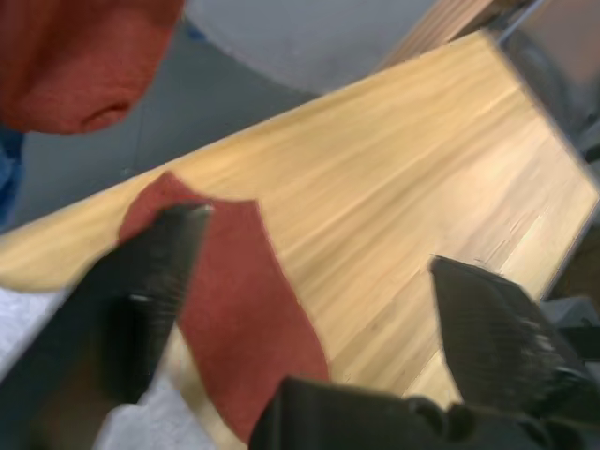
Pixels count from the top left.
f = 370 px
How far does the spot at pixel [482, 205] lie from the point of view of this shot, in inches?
15 inches
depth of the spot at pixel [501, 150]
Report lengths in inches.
16 inches
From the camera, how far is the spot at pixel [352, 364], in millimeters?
277 millimeters
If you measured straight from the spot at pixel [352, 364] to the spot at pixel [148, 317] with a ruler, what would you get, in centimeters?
24 centimeters
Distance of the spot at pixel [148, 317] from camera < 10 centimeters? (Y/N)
Y
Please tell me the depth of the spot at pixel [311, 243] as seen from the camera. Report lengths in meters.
0.31 meters
